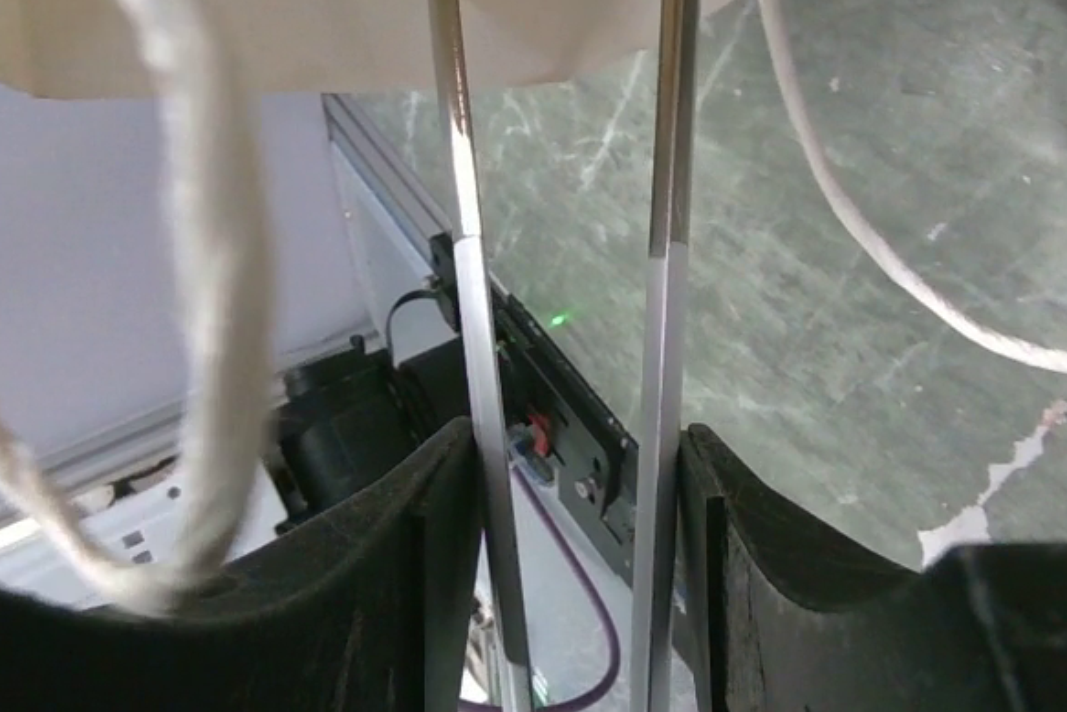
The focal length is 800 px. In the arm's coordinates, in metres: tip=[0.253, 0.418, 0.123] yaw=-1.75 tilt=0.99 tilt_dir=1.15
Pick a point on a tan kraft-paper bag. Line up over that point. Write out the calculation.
Tan kraft-paper bag: at (24, 11)
Where the gripper would land: (960, 253)
Error right in the picture ≈ -0.084 m
Error up in the picture ≈ 0.066 m
Picture right, in the arm's axes = (cos(yaw), sin(yaw)) = (cos(-1.75), sin(-1.75)) = (-0.178, -0.984)
Picture up, in the arm's axes = (-sin(yaw), cos(yaw)) = (0.984, -0.178)
Move = error right · picture right + error up · picture up = -0.084 · (-0.178, -0.984) + 0.066 · (0.984, -0.178) = (0.080, 0.071) m
Target = tip + move = (0.253, 0.418) + (0.080, 0.071) = (0.333, 0.489) m
Distance to move = √(0.080² + 0.071²) = 0.107 m
Lined up to begin with (within 0.02 m)? 0.107 ≥ 0.02, so no
